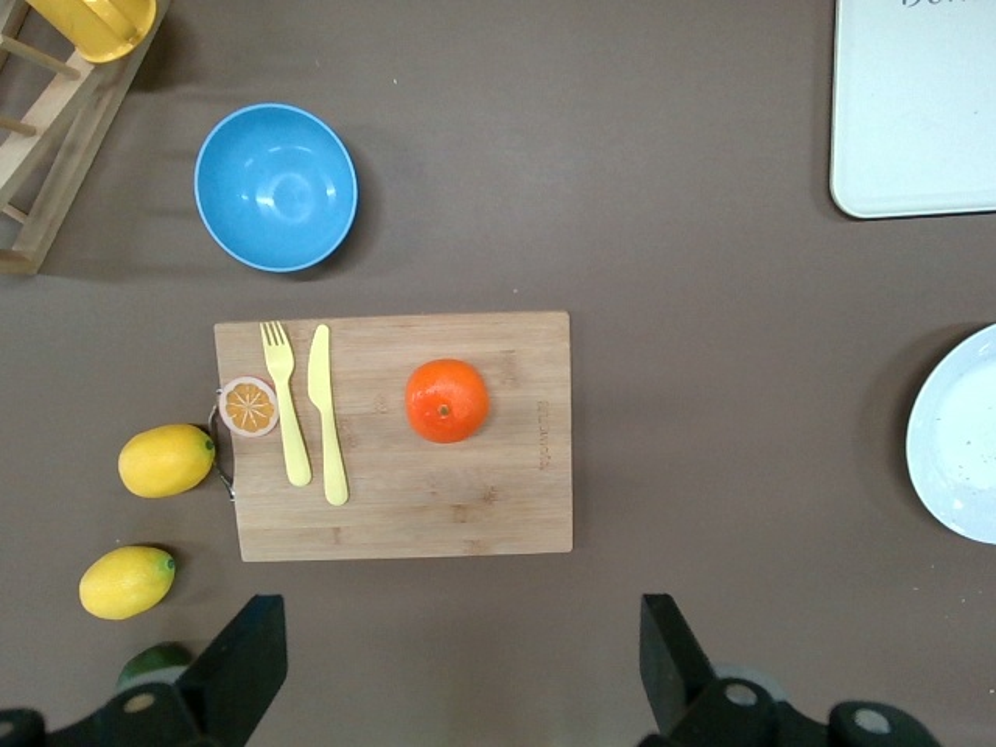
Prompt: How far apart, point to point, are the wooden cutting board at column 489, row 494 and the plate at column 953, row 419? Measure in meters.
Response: 0.459

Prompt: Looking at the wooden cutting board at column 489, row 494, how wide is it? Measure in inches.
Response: 12.7

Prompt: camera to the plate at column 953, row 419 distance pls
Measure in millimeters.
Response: 584

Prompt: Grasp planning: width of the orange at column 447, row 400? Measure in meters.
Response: 0.072

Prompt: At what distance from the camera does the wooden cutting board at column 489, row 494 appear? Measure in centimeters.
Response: 58.7

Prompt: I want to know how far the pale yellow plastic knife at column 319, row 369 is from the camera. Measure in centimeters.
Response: 56.1

